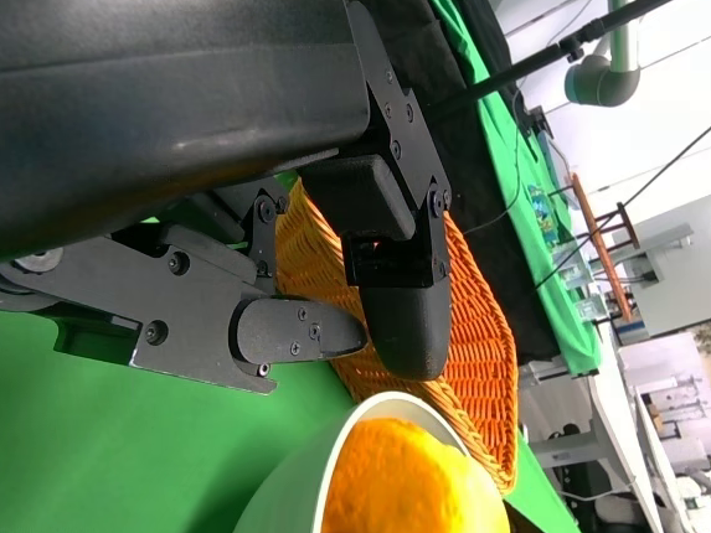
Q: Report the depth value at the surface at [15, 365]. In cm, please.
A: ~19.8 centimetres
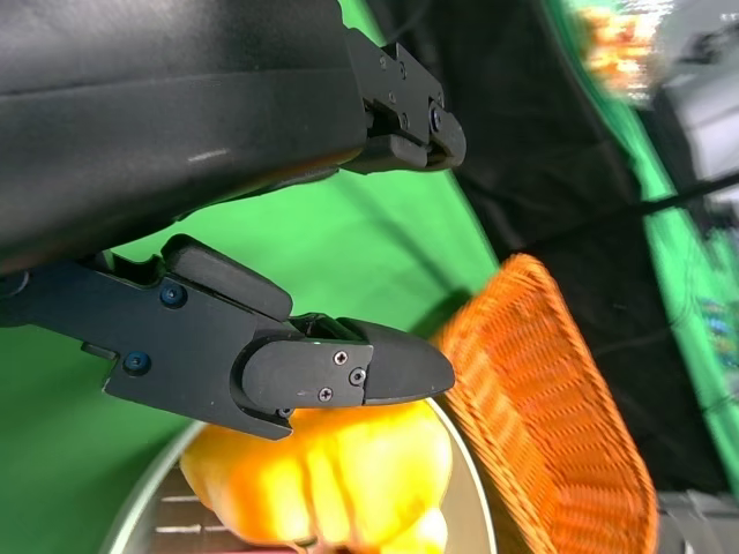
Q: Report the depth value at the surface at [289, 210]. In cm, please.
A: ~34.0 centimetres
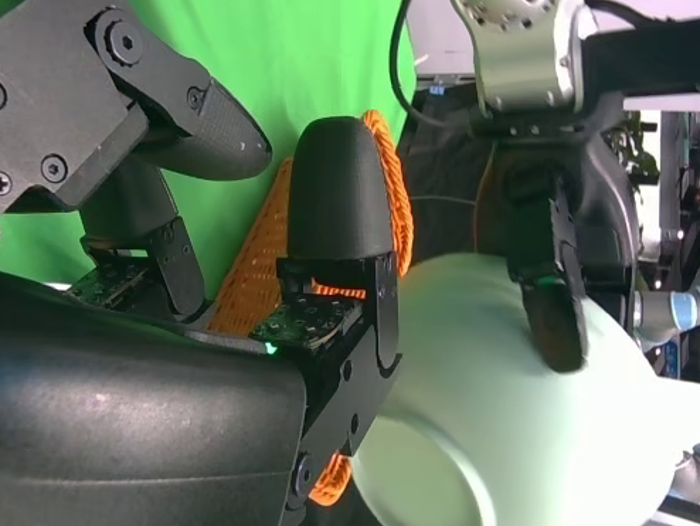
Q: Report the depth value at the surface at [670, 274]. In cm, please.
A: ~520.4 centimetres
